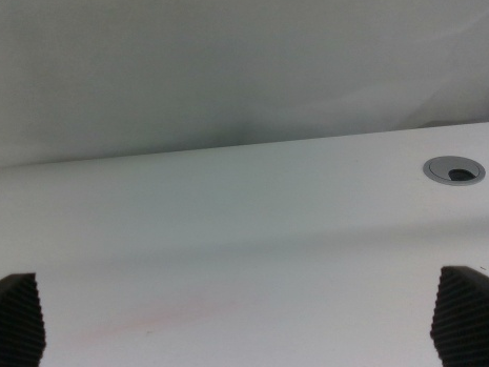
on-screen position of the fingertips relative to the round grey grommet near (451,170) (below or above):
Below
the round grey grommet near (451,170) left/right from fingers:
Right 22.2 centimetres
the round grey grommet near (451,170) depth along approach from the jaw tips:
35.2 centimetres
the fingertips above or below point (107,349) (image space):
Above
